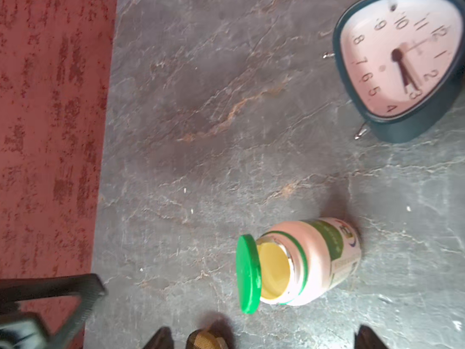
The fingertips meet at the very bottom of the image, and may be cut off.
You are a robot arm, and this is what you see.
fingertips to the teal alarm clock = right by 102 millimeters, up by 77 millimeters and forward by 132 millimeters
the white bottle offset from fingertips along pointing direction = 69 millimeters
side shift to align with the white bottle = right by 27 millimeters
